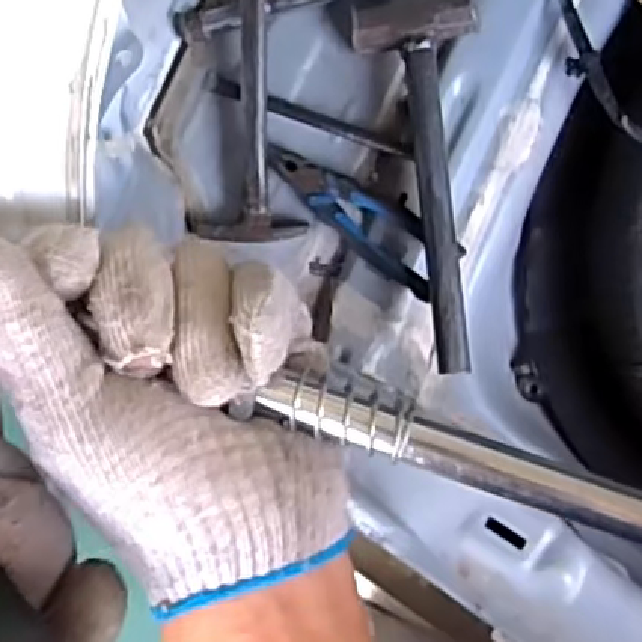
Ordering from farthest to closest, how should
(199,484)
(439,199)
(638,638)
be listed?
(439,199) → (638,638) → (199,484)

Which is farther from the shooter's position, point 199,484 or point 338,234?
point 338,234

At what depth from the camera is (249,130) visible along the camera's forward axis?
2.577ft

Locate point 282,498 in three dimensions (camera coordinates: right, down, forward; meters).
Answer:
(-0.011, 0.053, 0.278)

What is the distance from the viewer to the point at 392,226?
77.4 cm

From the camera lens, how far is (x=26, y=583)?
11.68 inches

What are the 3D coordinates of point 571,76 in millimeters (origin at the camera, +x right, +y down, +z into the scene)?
(216, -212, 775)

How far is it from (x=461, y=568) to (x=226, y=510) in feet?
1.15

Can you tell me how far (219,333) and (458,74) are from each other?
57.2cm

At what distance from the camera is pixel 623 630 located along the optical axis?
23.00 inches

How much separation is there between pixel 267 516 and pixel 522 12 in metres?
0.62

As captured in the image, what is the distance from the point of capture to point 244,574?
27.5 cm

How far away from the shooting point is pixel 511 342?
869 millimetres

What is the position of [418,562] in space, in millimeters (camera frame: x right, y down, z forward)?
(61, 150, 582)

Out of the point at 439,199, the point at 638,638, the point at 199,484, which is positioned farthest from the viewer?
the point at 439,199

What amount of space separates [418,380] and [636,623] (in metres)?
0.28

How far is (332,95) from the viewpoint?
801 millimetres

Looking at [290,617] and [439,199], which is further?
[439,199]

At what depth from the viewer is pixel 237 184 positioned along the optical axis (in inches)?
31.66

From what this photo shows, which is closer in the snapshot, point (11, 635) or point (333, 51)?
point (11, 635)

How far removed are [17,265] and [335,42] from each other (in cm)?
57.9

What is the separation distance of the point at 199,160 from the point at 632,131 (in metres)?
0.38

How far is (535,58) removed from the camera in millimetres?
783
